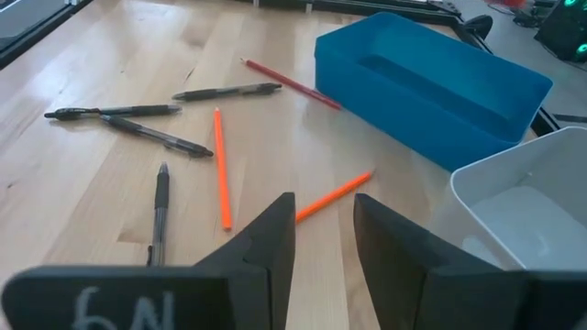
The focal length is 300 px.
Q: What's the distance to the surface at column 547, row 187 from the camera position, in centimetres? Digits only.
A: 31.9
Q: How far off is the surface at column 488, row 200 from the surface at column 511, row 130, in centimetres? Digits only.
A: 14.5
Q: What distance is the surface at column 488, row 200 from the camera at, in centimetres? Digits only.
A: 31.3
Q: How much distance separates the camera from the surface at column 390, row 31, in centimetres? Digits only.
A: 47.1
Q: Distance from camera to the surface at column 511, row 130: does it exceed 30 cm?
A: yes
